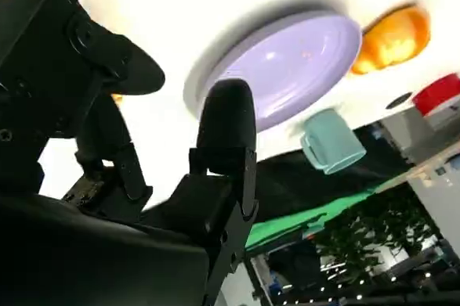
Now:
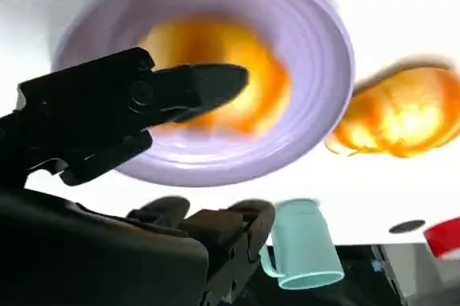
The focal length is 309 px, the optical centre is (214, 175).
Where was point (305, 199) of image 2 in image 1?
[326, 109]
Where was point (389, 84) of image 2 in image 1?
[380, 29]
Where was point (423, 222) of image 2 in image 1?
[411, 93]
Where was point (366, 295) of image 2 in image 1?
[373, 160]
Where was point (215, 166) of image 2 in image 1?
[272, 112]
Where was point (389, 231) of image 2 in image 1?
[386, 108]
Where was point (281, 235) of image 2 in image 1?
[317, 140]
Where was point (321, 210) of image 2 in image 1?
[339, 112]
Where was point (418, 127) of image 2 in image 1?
[402, 52]
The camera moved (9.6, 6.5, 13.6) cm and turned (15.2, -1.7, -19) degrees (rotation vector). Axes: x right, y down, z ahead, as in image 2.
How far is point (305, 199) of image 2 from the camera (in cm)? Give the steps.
Match in image 1: (326, 109)
Lens distortion: small
With the camera's turn undone = (326, 109) rotated by (-15.2, 1.7, 19) degrees = (338, 232)
Disparity in x = 338 - 305 = 33 px
Pixels from centre = 338 - 214 = 124 px
Depth = (focal length * move right - pixels from centre * move ahead) / disparity = (309 * 9.6 - 124 * 13.6) / 33 = (2966.4 - 1686.4) / 33 = 1280 / 33 = 38.8 cm
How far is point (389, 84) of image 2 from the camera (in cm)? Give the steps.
Match in image 1: (380, 29)
Lens distortion: small
With the camera's turn undone = (380, 29) rotated by (-15.2, 1.7, 19) degrees = (405, 176)
Disparity in y = 176 - 84 = 92 px
Pixels from centre = 176 - 175 = 1 px
Depth = (focal length * move down - pixels from centre * move ahead) / disparity = (309 * 6.5 - 1 * 13.6) / 92 = (2008.5 - 13.6) / 92 = 1994.9 / 92 = 21.7 cm
